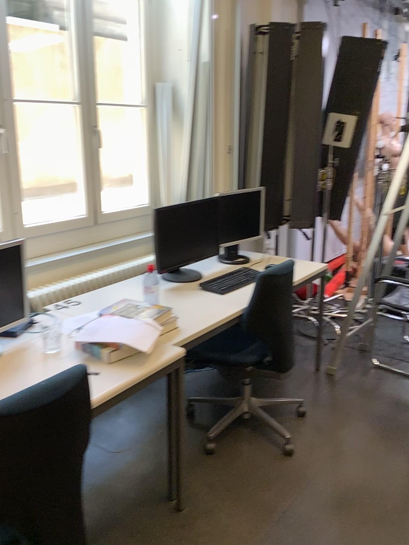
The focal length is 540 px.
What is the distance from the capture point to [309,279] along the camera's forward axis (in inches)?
142

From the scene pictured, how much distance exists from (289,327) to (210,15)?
82.4 inches

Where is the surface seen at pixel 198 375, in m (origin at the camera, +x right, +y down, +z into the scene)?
(-0.04, 0.66, 3.46)

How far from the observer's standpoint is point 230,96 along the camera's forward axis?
3.67m

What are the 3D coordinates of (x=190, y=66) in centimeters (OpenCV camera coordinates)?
(-10, -140, 362)

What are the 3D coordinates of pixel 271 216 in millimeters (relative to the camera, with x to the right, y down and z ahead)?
(462, -389, 3703)

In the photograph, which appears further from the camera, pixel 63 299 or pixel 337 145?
pixel 337 145

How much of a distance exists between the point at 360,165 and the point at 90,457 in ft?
9.43

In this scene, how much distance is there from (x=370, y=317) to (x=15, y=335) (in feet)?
8.18

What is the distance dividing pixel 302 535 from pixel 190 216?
1697mm

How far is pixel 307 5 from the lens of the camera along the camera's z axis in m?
4.28

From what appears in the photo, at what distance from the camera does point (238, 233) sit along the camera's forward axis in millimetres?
3490

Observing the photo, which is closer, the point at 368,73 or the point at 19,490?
the point at 19,490

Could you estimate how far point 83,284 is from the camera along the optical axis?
3265 mm

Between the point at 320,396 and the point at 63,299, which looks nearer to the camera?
the point at 63,299

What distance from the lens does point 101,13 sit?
150 inches

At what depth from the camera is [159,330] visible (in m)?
2.29

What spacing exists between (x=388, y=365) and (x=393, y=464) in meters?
1.15

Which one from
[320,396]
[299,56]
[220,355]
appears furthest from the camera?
[299,56]

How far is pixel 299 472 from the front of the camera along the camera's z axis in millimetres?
2571

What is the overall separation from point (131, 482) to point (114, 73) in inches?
115

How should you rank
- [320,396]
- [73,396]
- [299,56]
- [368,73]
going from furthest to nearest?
1. [368,73]
2. [299,56]
3. [320,396]
4. [73,396]

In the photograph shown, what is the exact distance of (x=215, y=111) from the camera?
364 cm
